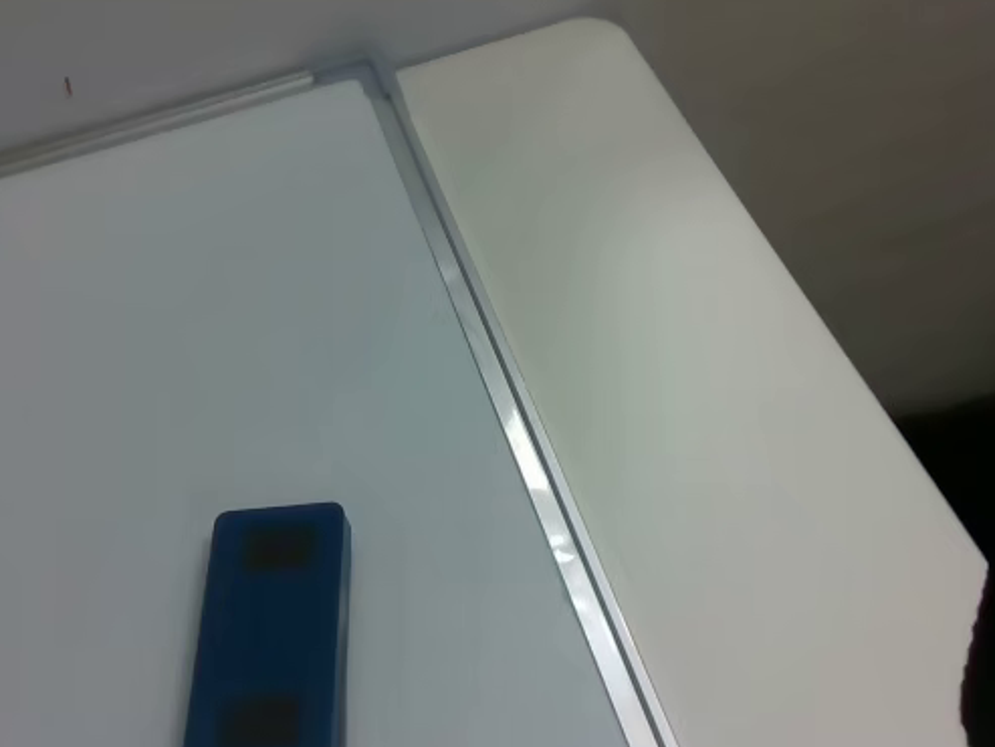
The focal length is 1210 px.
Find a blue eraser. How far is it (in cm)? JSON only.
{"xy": [269, 689], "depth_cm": 46.6}
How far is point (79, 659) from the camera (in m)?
0.517
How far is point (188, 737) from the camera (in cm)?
45.9
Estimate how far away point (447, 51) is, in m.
0.809
